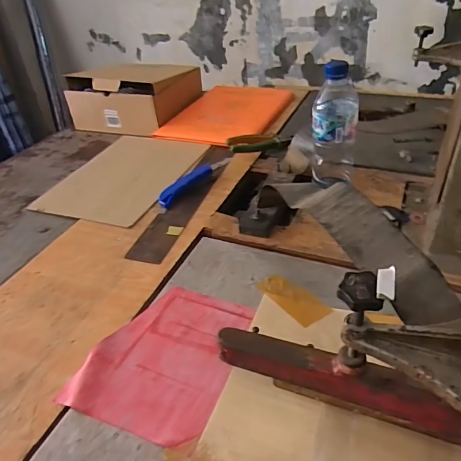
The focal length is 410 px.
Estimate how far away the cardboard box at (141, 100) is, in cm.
105.9
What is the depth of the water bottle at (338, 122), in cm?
63.9
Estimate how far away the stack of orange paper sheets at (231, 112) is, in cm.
102.1
